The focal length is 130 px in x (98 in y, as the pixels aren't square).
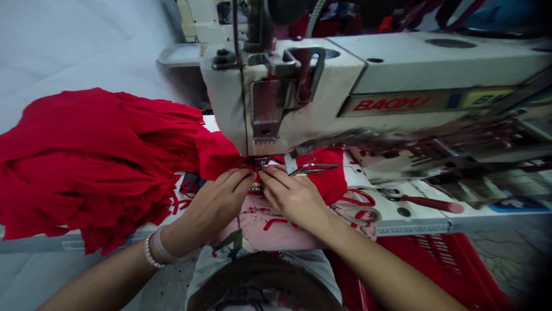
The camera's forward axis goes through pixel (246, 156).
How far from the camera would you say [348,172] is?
0.831 feet

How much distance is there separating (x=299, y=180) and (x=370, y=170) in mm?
161

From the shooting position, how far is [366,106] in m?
0.09

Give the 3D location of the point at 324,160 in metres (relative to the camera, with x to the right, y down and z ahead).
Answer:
(0.147, 0.009, 0.254)

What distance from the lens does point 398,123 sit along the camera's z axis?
10.5 cm

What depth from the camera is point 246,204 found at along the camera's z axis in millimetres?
302

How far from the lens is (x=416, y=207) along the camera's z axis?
308 mm

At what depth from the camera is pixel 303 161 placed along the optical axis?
25.3 cm

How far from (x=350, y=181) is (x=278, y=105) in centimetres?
25.1

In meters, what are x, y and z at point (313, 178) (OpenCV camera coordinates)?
(0.117, 0.051, 0.236)

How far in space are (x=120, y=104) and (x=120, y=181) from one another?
8.32 inches

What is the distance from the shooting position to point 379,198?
1.052ft

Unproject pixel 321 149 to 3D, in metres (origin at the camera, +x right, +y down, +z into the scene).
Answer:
(0.151, -0.019, 0.271)

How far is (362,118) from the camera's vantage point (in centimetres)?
9.9

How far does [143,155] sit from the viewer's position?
30.6 centimetres

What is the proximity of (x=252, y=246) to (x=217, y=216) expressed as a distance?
17.0 centimetres

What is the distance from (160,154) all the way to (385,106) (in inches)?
15.25
